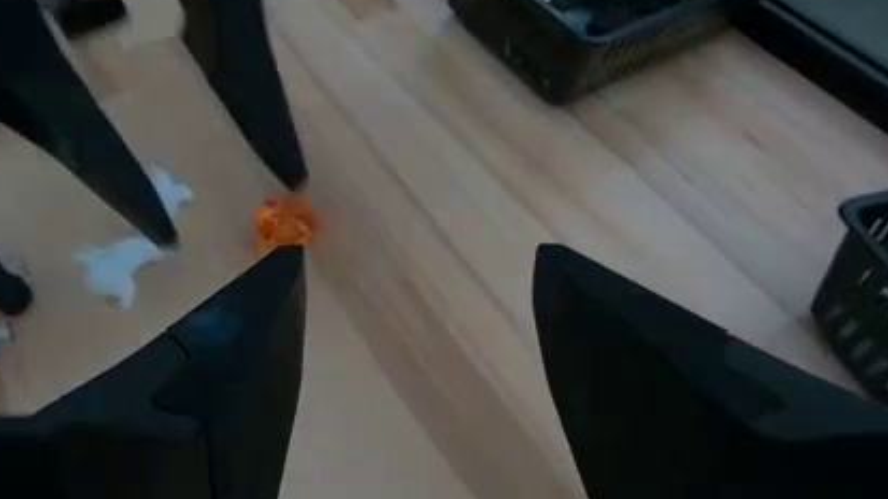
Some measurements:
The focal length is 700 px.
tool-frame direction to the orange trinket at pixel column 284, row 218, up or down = Down.
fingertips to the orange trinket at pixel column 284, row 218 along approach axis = 147 mm.
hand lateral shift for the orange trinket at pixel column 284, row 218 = 37 mm left.
